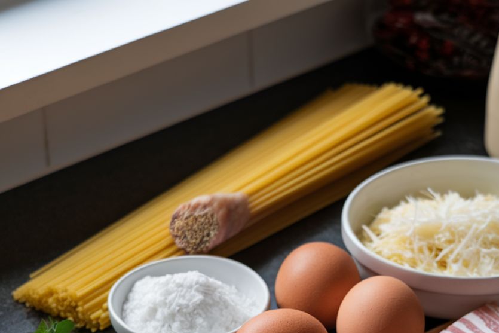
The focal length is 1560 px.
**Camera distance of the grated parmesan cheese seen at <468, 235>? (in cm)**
About 87.9 cm.

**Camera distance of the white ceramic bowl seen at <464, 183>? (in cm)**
About 95.6 cm.

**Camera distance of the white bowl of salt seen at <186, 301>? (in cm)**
About 83.9 cm.

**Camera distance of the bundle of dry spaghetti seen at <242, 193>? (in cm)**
About 93.3 cm.

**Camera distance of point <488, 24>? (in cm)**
About 106.5 cm.

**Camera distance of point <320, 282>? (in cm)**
About 84.8 cm.

